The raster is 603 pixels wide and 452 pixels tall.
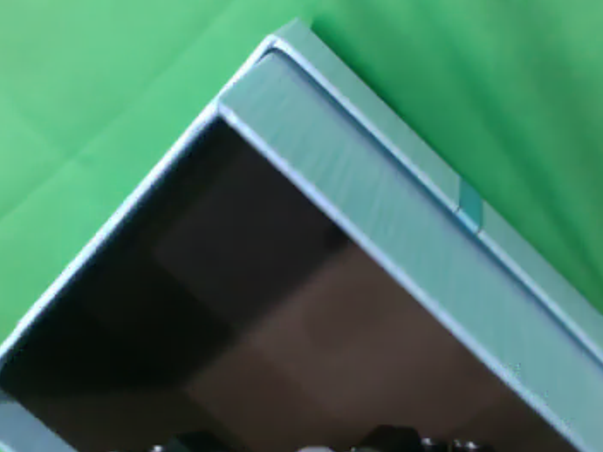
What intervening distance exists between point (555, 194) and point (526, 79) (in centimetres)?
3.9

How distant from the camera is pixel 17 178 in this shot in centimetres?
29.3

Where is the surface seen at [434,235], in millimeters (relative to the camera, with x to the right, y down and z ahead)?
(35, 2, 201)

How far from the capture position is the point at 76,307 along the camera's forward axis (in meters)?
0.303

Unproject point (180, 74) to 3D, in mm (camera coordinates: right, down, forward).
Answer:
(-40, -50, 258)

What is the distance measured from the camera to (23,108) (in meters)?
0.279

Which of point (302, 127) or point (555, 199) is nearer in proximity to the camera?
point (302, 127)

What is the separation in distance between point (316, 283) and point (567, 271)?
86 millimetres

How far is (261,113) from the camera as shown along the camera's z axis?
17.6cm

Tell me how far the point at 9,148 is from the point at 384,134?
15.3cm

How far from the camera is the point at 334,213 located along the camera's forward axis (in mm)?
175

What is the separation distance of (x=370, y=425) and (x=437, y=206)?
122mm

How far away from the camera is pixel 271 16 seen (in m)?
0.241

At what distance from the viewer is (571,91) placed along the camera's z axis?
0.755 ft

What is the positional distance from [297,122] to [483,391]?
14.3 cm

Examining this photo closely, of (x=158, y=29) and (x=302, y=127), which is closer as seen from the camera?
(x=302, y=127)

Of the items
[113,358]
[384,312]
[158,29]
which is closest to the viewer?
[158,29]

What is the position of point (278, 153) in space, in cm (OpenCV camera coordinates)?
(-0.5, -1.6, 17.1)

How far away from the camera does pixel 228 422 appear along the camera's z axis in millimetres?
315

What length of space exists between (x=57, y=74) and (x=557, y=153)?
0.169m

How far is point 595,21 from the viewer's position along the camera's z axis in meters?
0.220

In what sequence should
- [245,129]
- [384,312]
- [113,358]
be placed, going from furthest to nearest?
[113,358]
[384,312]
[245,129]

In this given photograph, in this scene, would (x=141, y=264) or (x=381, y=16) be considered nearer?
(x=381, y=16)
